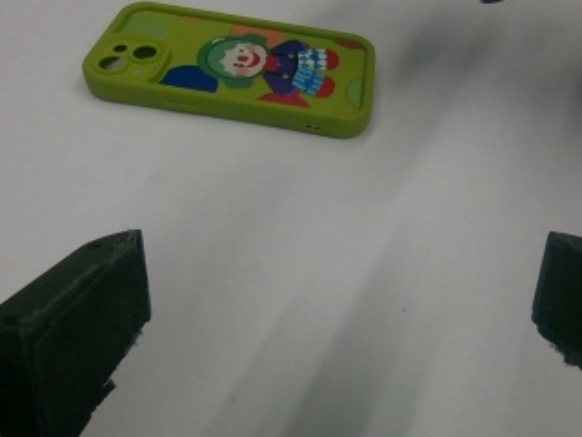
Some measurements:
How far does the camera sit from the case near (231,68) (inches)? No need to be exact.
8 inches
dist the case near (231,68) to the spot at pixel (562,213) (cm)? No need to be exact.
18 centimeters
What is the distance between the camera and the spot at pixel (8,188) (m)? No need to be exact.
0.17 meters
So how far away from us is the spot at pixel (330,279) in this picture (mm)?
159 millimeters
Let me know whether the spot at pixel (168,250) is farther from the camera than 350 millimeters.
no
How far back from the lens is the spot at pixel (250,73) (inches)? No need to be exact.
8 inches
